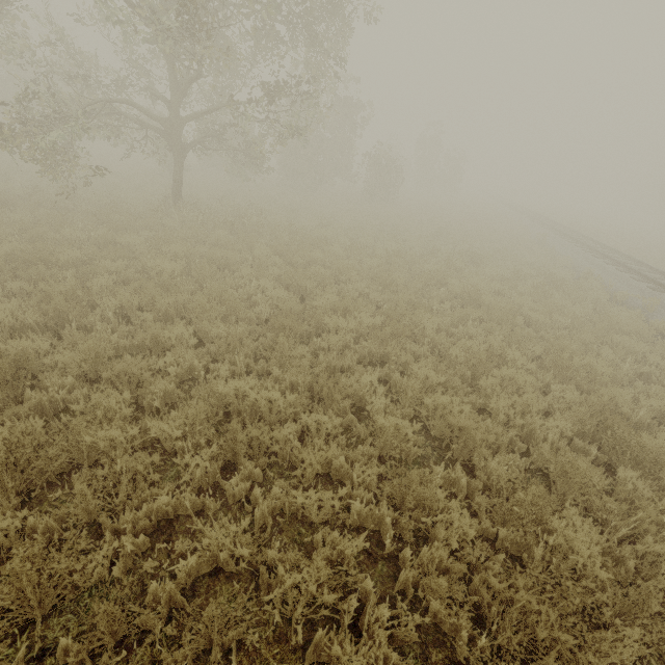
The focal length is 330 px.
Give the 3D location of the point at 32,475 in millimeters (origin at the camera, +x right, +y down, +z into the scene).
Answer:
(-3030, 1444, 3361)

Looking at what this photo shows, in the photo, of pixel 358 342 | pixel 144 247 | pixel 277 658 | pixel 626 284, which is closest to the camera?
pixel 277 658

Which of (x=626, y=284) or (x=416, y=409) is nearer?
(x=416, y=409)

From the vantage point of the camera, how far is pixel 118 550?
9.37 feet

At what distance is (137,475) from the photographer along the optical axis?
11.3 ft

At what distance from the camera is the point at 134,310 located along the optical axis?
630 cm

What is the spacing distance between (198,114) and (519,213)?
2841cm

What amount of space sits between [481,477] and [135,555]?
389cm

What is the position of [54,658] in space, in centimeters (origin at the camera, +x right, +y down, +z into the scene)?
(-205, 241, 246)

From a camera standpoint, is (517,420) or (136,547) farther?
(517,420)

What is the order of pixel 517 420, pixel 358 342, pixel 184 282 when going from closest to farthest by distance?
pixel 517 420 < pixel 358 342 < pixel 184 282

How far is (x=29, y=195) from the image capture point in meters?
11.7

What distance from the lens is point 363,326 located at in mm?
7043

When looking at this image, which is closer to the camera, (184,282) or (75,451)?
(75,451)

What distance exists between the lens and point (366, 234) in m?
14.7

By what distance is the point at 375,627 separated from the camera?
8.58ft

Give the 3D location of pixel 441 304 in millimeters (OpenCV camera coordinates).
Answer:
(2860, -725, 8758)

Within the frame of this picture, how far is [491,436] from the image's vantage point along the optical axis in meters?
4.29

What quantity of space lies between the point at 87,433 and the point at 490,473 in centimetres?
482

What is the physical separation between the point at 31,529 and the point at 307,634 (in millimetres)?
2634

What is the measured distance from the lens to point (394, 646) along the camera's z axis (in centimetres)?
270

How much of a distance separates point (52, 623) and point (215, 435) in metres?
1.97

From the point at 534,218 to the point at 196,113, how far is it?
86.4ft
